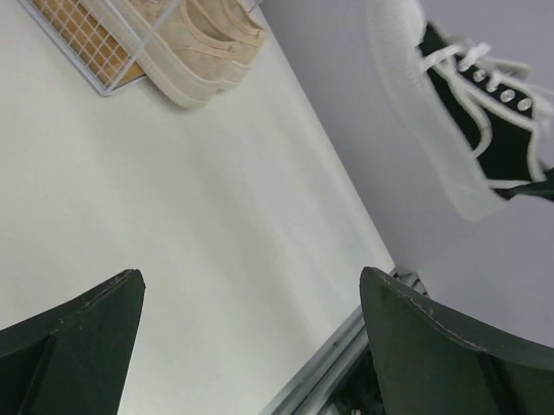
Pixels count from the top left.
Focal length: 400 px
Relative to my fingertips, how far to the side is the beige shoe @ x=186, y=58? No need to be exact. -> left: 7 centimetres
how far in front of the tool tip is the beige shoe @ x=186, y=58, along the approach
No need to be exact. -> 34 centimetres
